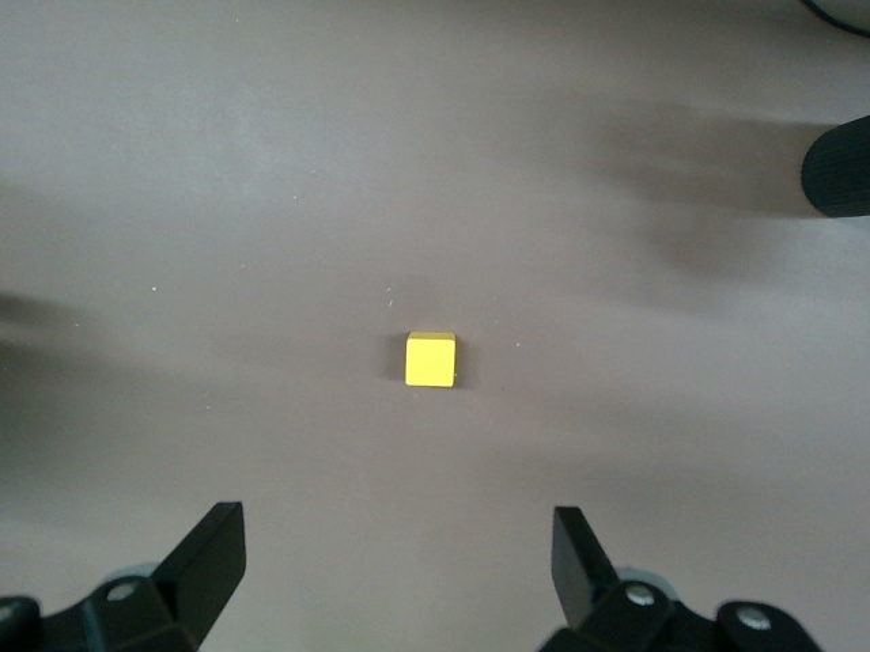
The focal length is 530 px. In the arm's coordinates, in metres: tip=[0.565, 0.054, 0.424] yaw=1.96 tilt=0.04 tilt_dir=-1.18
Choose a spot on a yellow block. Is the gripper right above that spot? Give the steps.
Yellow block: pixel (430, 360)
Going straight down, the gripper lands at: (438, 344)
Gap right in the picture ≈ -0.008 m
Gap up in the picture ≈ -0.017 m
Picture right, in the arm's axes = (cos(yaw), sin(yaw)) = (cos(1.96), sin(1.96)) = (-0.379, 0.925)
Picture up, in the arm's axes = (-sin(yaw), cos(yaw)) = (-0.925, -0.379)
Move = gap right × picture right + gap up × picture up = -0.008 × (-0.379, 0.925) + (-0.017) × (-0.925, -0.379) = (0.019, -0.001) m
Target = tip + move = (0.565, 0.054) + (0.019, -0.001) = (0.584, 0.053) m
Distance to move = √(0.019² + (-0.001)²) = 0.019 m
Lined up (within 0.02 m)? 0.019 < 0.02, so yes
